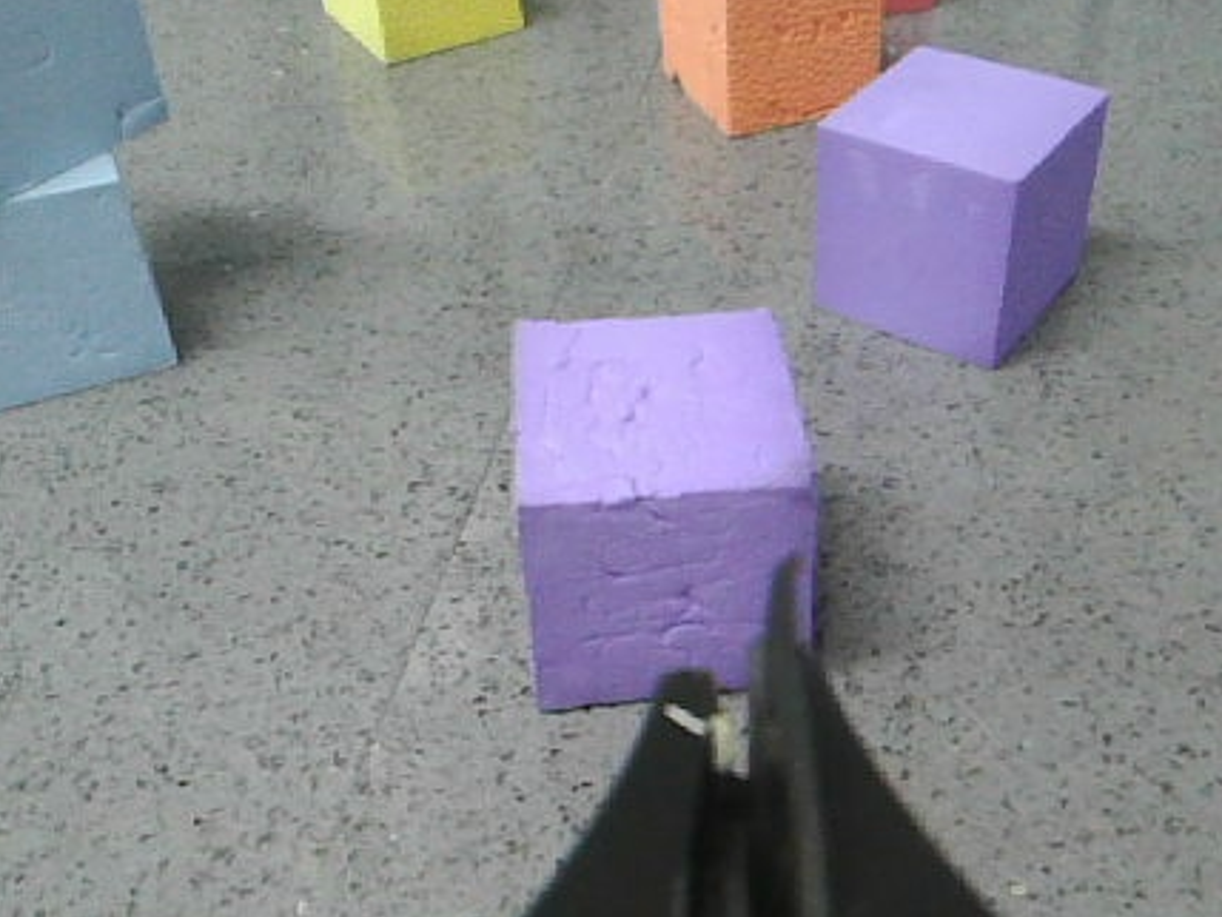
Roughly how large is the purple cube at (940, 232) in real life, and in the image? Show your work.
Real size ≈ 8.3 cm
Edges: (915, 340), (982, 60)
Size in the image = √((982 - 915)² + (340 - 60)²) = 288 px
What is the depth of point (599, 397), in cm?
28.8
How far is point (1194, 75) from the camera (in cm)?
53.1
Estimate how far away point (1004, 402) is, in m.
0.378
